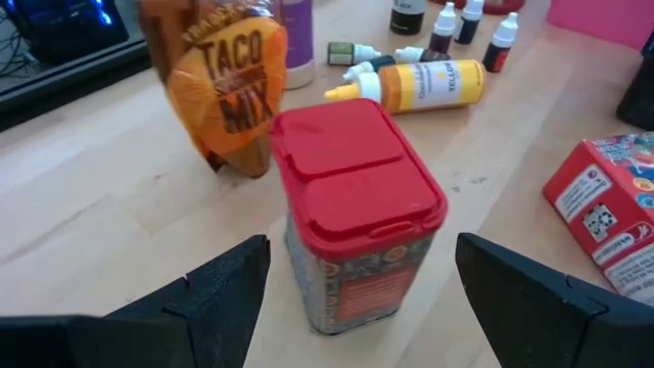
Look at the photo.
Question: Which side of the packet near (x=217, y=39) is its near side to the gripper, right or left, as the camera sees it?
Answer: right

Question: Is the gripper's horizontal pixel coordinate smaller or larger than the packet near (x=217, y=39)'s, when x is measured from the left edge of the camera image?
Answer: larger

